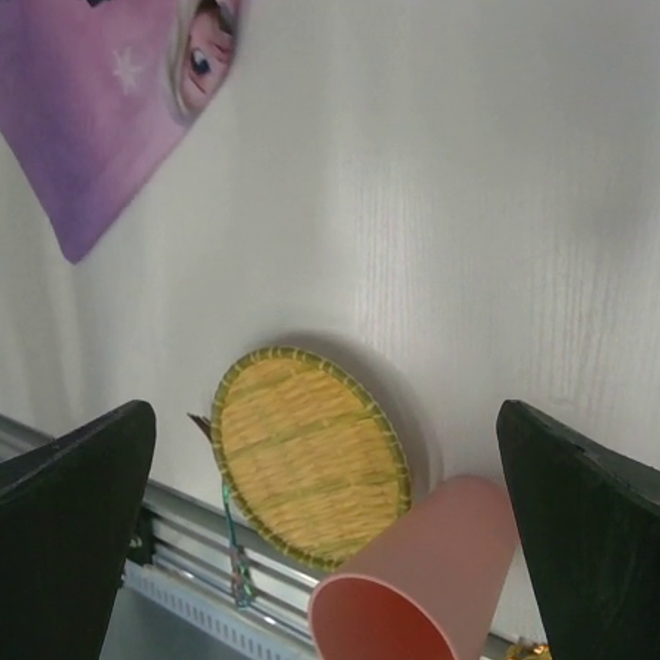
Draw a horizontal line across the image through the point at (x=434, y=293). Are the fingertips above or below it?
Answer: below
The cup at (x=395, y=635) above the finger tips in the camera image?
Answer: no
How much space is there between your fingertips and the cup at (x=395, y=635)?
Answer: 229 millimetres
